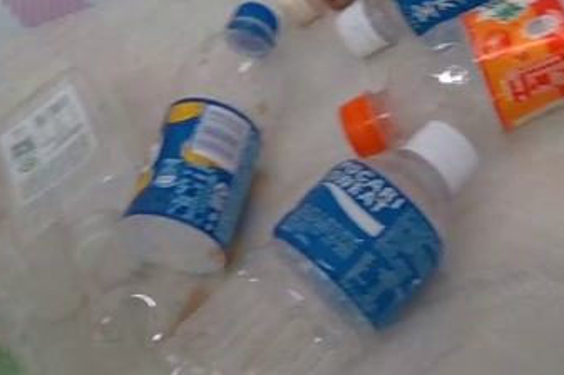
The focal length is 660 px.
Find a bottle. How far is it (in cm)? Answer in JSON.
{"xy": [352, 255], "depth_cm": 25.7}
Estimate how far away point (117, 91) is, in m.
0.509
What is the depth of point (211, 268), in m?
0.338
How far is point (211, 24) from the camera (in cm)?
50.2
